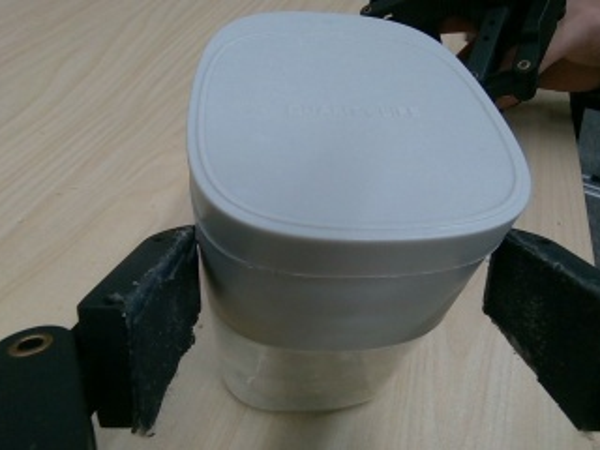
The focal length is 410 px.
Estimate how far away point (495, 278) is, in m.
0.092
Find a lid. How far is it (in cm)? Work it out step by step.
Position in the image: (359, 164)
Edges: (188, 144), (516, 144)
Apparent size = 516 − 188 = 328 px
True size ≈ 6.5 cm
Depth = focal length × true size / apparent size = 410 × 6.5 / 328 = 8.1 cm
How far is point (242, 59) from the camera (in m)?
0.090
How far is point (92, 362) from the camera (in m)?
0.065
